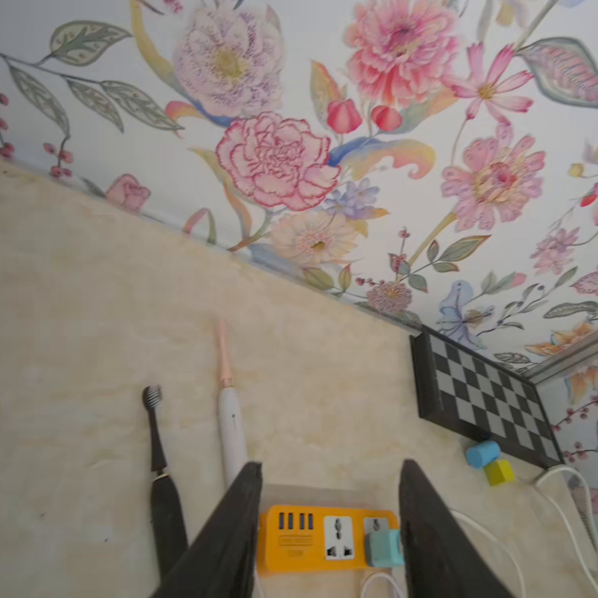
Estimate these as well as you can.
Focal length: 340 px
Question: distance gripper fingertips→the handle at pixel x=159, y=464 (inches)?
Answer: 11.0in

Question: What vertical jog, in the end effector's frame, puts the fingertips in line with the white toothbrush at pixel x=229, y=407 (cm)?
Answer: 17.8cm down

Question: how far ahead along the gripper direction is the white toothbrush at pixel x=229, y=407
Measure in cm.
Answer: 20.6cm

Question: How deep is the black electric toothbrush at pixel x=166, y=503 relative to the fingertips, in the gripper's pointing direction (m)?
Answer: 0.115m

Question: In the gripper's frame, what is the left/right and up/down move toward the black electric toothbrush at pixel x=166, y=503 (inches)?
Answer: 5.5in to the left; 7.5in down

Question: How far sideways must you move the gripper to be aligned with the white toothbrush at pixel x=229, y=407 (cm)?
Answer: 11.1cm to the left

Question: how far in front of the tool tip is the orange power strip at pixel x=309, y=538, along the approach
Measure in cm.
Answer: 12.4cm

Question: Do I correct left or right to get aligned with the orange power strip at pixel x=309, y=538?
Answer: left

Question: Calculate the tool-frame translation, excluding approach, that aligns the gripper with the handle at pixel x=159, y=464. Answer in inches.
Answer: 6.2in to the left; 7.1in down

